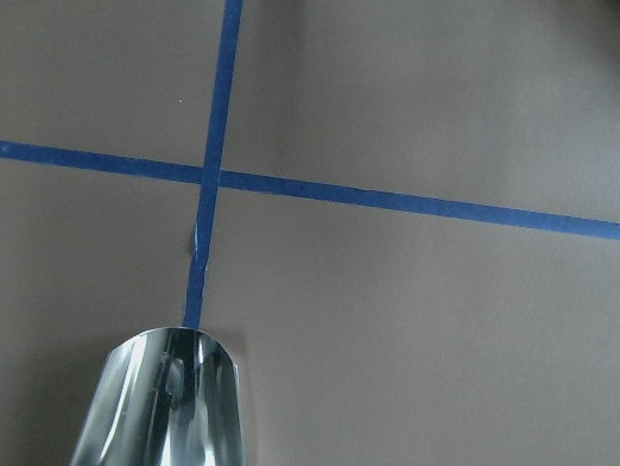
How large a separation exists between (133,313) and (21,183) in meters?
0.10

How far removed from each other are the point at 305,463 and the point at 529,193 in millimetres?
210

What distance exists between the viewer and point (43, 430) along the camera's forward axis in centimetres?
31.7

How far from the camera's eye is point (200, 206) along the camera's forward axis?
1.061ft

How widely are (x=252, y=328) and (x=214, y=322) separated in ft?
0.07

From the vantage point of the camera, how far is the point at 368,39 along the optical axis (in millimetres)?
329

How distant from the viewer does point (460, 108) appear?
13.00 inches

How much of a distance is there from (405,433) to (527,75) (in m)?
0.23

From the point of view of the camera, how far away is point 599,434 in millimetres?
330

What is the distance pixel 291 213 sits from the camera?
1.067ft

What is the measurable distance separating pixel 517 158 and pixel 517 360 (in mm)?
122

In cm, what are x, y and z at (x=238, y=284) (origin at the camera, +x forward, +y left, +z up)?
(32.3, 4.2, -3.0)

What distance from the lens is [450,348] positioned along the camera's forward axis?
32.8 cm

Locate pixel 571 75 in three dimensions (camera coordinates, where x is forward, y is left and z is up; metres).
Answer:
(0.333, -0.159, 0.096)

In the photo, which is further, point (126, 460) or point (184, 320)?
point (184, 320)

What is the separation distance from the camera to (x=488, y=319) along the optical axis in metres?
0.33

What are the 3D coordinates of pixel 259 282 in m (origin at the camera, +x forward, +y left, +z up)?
(0.324, 0.030, -0.029)

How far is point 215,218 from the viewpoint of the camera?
0.32 metres

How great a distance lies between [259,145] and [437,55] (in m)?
0.12

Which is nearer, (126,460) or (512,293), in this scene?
(126,460)

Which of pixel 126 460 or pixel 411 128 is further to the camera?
pixel 411 128
